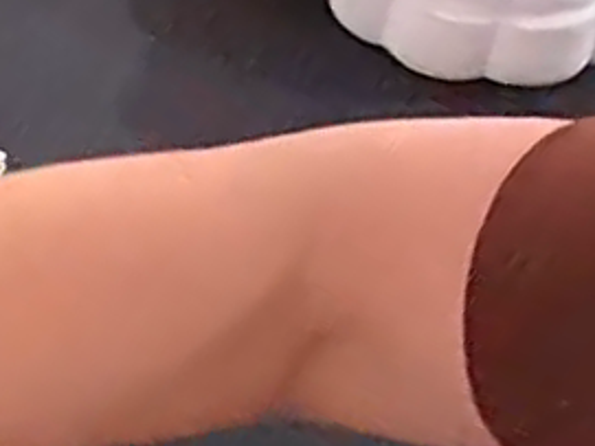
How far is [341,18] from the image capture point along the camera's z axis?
636 millimetres

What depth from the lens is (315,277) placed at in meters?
0.31

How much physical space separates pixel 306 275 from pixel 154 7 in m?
0.39

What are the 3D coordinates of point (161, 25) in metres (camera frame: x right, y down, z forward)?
(-0.073, -0.107, 0.662)

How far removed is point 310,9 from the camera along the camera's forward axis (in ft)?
2.11

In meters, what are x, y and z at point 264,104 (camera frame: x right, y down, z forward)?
(-0.017, -0.061, 0.643)

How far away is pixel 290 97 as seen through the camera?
0.64m

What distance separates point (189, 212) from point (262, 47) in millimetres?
351

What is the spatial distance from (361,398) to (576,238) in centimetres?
7.1

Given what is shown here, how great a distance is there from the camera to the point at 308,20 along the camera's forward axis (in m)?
0.64

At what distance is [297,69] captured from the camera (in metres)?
0.64

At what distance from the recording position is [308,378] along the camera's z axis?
12.74 inches

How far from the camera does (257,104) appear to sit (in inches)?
25.29

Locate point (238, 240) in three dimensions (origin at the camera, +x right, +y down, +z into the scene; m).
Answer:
(-0.015, 0.004, 0.306)

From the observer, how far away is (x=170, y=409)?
319mm
